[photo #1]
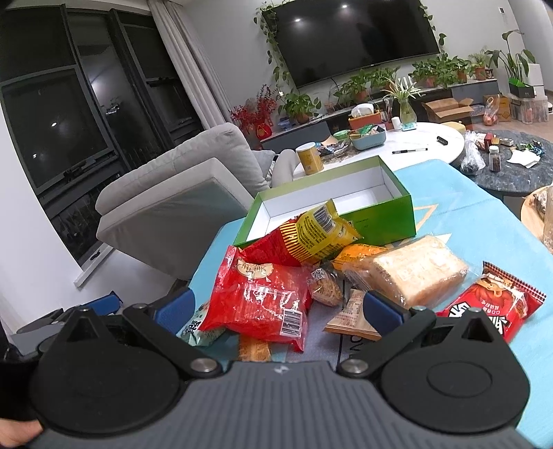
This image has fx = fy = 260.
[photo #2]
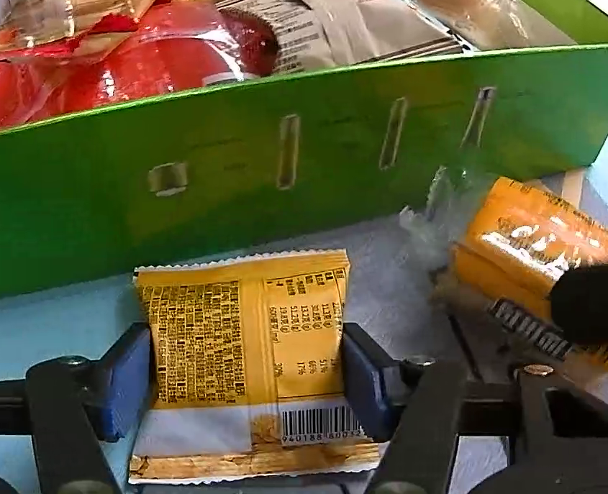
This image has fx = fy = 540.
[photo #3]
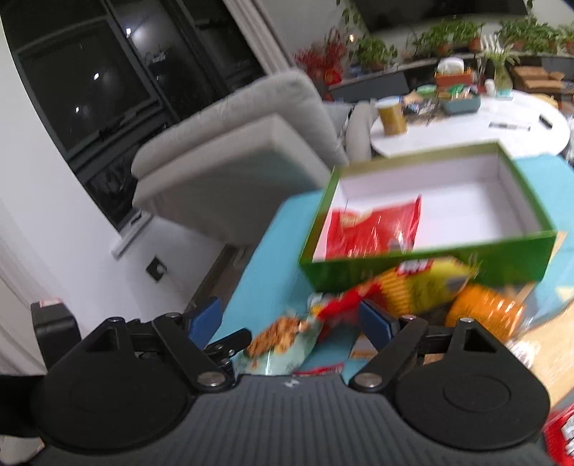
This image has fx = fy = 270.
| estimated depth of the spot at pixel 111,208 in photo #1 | 738 mm |
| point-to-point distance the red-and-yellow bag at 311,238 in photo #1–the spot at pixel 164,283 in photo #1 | 1320 mm |
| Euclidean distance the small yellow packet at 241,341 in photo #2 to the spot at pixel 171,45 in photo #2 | 110 mm |
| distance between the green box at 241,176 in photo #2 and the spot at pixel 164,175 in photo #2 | 24 mm |
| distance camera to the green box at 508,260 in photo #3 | 182 mm |
